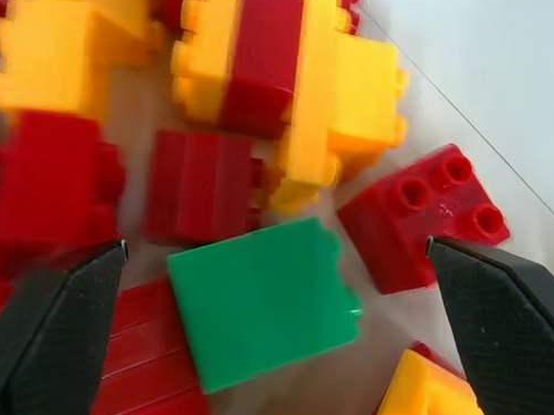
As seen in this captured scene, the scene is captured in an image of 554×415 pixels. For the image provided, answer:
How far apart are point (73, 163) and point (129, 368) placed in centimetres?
4.7

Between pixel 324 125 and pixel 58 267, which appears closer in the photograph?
pixel 58 267

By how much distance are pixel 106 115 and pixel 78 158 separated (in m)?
0.032

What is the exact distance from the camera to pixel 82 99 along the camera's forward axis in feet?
0.316

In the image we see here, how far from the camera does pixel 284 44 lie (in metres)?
0.108

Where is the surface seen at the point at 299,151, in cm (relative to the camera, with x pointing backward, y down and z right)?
(-10.3, -1.3, 0.5)

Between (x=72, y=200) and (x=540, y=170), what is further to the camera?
(x=540, y=170)

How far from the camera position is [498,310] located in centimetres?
7.7

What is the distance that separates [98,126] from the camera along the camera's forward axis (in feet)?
0.318

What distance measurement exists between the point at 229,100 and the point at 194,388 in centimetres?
7.0

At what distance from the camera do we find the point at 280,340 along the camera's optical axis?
0.097 m

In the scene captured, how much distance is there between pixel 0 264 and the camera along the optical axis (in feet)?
0.302

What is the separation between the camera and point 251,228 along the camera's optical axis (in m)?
0.111

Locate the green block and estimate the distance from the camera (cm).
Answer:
[265, 300], 9.9 cm

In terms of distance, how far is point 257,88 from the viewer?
10.5 cm

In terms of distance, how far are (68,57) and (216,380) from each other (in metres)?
0.079

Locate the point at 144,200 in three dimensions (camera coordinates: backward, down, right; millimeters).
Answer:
(-121, -2, -37)
